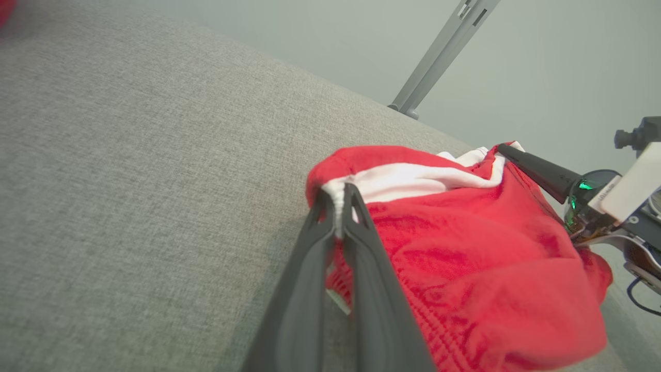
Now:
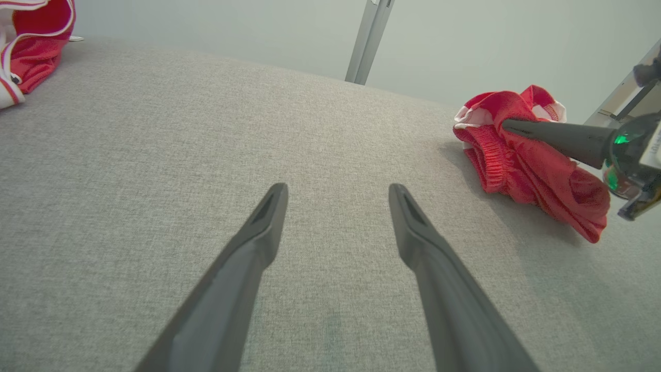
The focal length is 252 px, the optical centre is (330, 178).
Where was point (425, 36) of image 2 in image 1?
[505, 71]
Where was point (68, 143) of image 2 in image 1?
out of view
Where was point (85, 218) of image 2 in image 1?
out of view
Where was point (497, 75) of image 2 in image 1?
[566, 133]
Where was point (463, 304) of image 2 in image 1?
on the gripper
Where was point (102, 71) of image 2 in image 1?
[60, 70]
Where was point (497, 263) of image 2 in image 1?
out of view
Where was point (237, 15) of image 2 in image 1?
out of view
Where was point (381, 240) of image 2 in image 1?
out of view
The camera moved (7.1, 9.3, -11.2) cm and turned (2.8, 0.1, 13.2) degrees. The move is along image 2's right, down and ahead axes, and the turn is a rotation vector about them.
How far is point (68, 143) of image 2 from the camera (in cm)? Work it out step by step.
In image 1: out of view, so can't triangulate
Depth by eye ≈ 17.3 cm
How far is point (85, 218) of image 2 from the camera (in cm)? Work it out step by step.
In image 1: out of view, so can't triangulate
Depth by eye ≈ 14.2 cm
